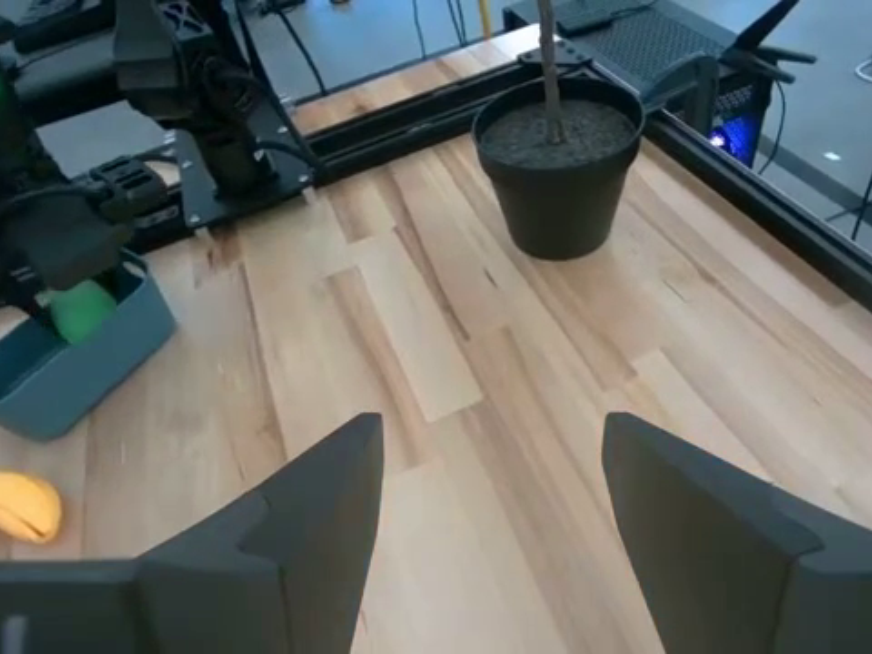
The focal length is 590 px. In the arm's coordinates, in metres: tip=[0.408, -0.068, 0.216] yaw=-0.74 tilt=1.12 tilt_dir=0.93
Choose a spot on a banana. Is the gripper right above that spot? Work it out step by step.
Banana: at (4, 500)
Spot straight below the gripper: below the picture
Offset right in the picture ≈ -0.332 m
Offset up in the picture ≈ 0.111 m
Picture right, in the arm's axes = (cos(yaw), sin(yaw)) = (cos(-0.74), sin(-0.74)) = (0.738, -0.674)
Picture up, in the arm's axes = (-sin(yaw), cos(yaw)) = (0.674, 0.738)
Move = offset right × picture right + offset up × picture up = -0.332 × (0.738, -0.674) + 0.111 × (0.674, 0.738) = (-0.170, 0.306) m
Target = tip + move = (0.408, -0.068) + (-0.170, 0.306) = (0.238, 0.238) m
Distance to move = √((-0.170)² + 0.306²) = 0.350 m
Lined up (within 0.02 m)? 0.350 ≥ 0.02, so no
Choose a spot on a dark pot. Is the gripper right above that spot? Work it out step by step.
Dark pot: at (556, 200)
Spot straight below the gripper: below the picture
Offset right in the picture ≈ 0.036 m
Offset up in the picture ≈ 0.278 m
Picture right, in the arm's axes = (cos(yaw), sin(yaw)) = (cos(-0.74), sin(-0.74)) = (0.738, -0.674)
Picture up, in the arm's axes = (-sin(yaw), cos(yaw)) = (0.674, 0.738)
Move = offset right × picture right + offset up × picture up = 0.036 × (0.738, -0.674) + 0.278 × (0.674, 0.738) = (0.214, 0.181) m
Target = tip + move = (0.408, -0.068) + (0.214, 0.181) = (0.622, 0.113) m
Distance to move = √(0.214² + 0.181²) = 0.280 m
Lined up (within 0.02 m)? 0.280 ≥ 0.02, so no
